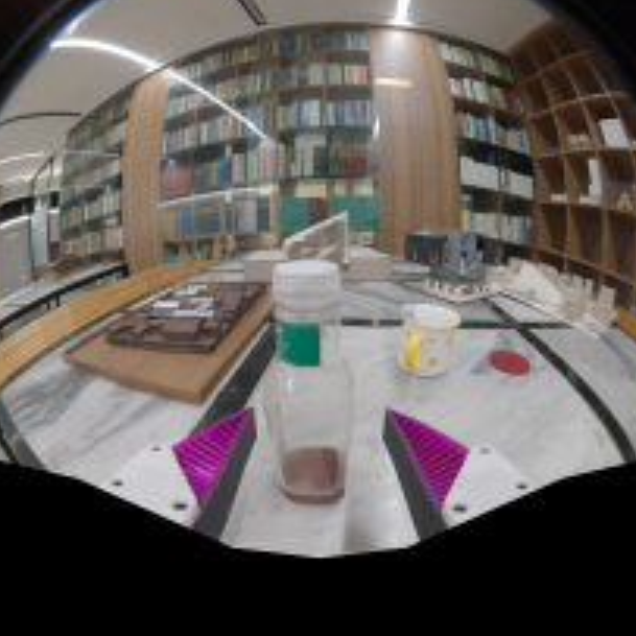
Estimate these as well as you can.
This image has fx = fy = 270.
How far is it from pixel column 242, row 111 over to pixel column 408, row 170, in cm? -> ~169 cm.
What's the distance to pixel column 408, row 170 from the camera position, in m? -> ~2.05 m.
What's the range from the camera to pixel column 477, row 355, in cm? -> ~45 cm.
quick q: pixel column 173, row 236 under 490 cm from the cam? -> Yes.
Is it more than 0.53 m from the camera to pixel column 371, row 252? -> Yes.
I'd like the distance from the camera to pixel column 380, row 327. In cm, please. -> ~59 cm.
